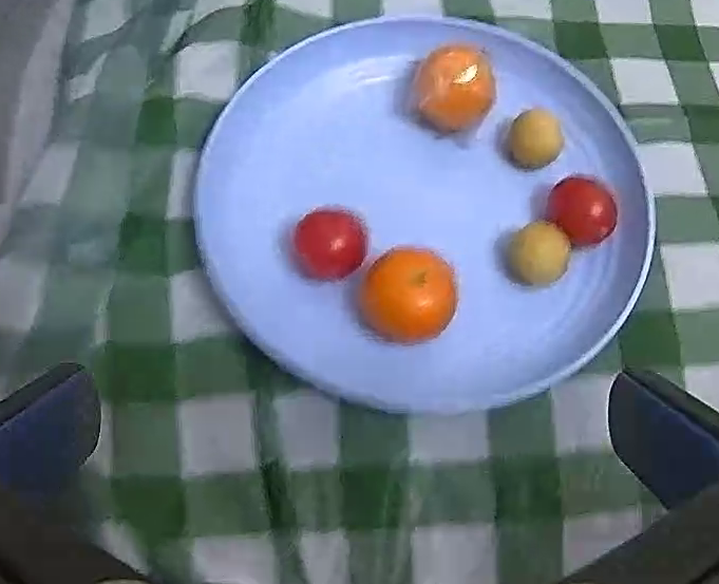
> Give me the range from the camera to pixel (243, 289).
32.1 centimetres
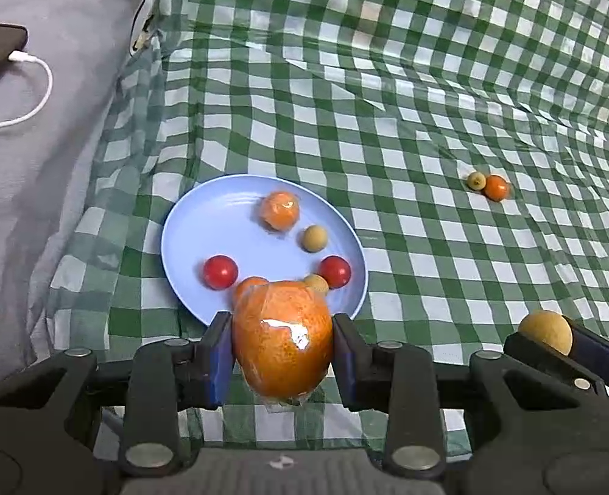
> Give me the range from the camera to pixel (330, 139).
58.9 centimetres
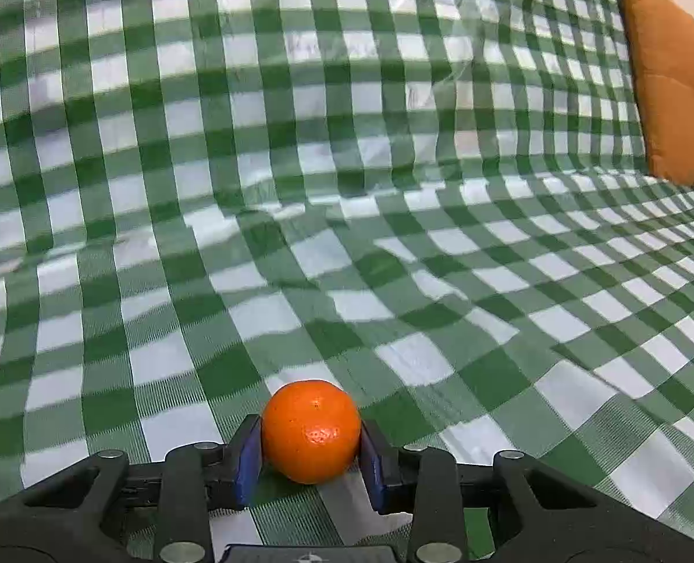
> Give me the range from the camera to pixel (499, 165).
49.7 centimetres
